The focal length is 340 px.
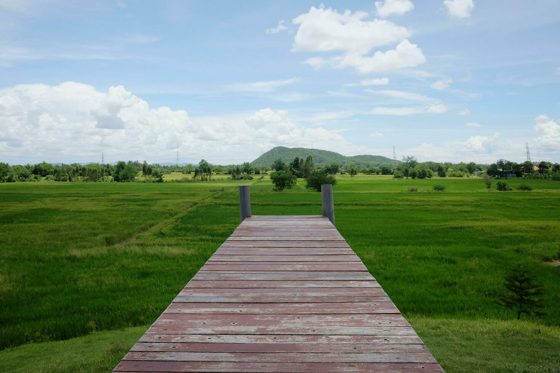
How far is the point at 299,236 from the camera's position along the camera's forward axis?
5.84 meters

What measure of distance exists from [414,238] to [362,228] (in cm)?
281

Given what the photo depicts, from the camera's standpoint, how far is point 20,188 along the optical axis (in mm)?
47250

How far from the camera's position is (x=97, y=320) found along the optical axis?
689 cm

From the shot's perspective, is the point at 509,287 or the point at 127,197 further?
the point at 127,197

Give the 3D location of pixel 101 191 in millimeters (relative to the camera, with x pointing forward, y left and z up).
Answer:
(47594, 24837, -716)

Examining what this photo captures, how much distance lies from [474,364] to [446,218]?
20.0m

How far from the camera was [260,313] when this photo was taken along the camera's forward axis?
104 inches

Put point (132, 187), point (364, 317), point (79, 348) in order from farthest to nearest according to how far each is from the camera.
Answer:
point (132, 187) → point (79, 348) → point (364, 317)

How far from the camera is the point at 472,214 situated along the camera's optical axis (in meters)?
23.8

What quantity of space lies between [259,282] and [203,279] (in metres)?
0.61

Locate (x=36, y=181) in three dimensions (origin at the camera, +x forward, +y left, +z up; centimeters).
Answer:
(5941, 4232, 83)

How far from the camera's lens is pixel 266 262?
4258 millimetres

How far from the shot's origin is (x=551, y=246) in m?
13.4

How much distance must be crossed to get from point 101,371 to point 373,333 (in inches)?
145

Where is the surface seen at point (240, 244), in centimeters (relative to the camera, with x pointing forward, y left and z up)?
(527, 61, -89)

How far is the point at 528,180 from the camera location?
65.9 meters

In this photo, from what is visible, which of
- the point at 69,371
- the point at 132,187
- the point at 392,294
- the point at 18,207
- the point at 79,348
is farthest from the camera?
the point at 132,187

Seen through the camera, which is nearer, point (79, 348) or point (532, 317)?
point (79, 348)

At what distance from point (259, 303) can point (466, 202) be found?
32.7 m

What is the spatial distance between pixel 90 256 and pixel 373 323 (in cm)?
1329

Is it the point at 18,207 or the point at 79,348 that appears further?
the point at 18,207

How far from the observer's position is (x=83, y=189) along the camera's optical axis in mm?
51344
